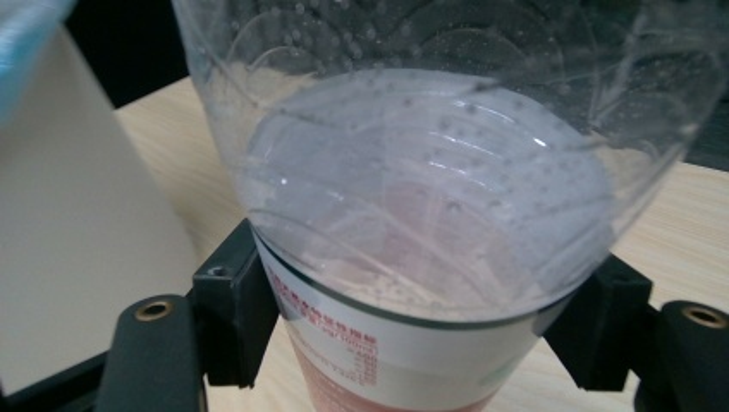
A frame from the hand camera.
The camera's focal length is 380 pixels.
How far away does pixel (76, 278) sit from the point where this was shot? 20.7 cm
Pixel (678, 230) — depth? 27.2 cm
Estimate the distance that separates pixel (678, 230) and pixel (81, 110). 39.6 cm
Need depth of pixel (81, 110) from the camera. 20.1 cm
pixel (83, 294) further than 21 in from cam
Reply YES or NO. NO
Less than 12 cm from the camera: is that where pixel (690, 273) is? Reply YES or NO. NO
